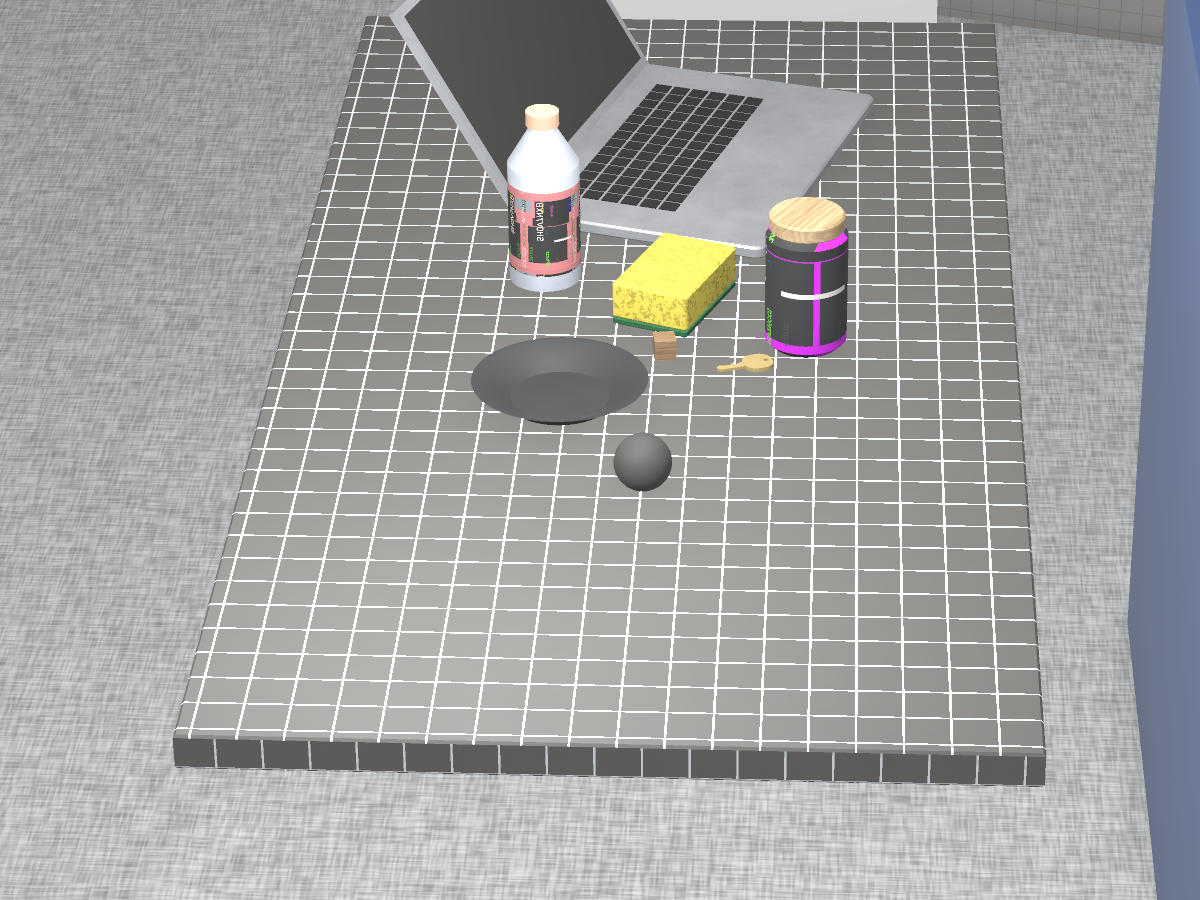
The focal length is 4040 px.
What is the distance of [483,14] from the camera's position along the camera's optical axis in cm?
381.6

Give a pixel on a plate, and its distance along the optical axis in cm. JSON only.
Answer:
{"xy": [559, 380], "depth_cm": 348.0}

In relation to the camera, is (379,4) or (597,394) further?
(379,4)

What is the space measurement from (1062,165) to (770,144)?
5.674 ft

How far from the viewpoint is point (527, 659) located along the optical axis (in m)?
3.098

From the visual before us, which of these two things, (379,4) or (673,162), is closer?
(673,162)

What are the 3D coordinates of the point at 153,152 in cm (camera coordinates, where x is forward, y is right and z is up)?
(560.3, -61.9, 41.3)

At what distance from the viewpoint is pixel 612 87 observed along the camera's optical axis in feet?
13.009

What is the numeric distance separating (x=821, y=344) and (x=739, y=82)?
0.562 meters

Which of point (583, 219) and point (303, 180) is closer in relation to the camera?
point (583, 219)

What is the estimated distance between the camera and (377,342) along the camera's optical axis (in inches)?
139.89

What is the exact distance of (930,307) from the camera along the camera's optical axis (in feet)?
11.807

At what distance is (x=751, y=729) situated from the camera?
9.876ft

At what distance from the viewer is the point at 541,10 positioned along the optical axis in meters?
3.905

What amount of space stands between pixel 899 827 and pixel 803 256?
902 millimetres

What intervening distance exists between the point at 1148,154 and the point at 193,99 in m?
1.351

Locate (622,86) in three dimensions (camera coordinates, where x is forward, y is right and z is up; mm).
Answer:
(3983, 22, 358)

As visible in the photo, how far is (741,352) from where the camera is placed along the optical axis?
138.94 inches

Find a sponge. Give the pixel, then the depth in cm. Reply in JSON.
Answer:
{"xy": [674, 284], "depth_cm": 355.6}
